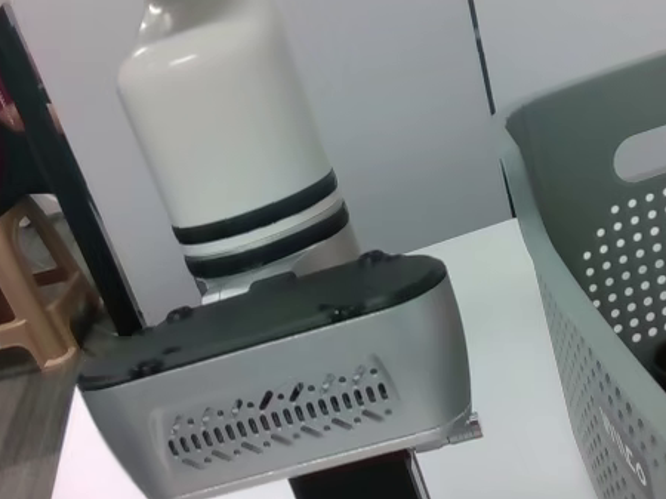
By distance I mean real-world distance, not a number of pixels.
- point 218,455 / point 49,55 distance: 601 mm
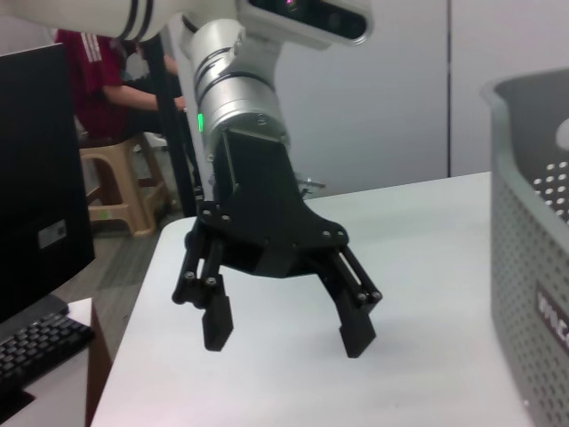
- point 398,140 / point 103,254 distance: 1746 mm
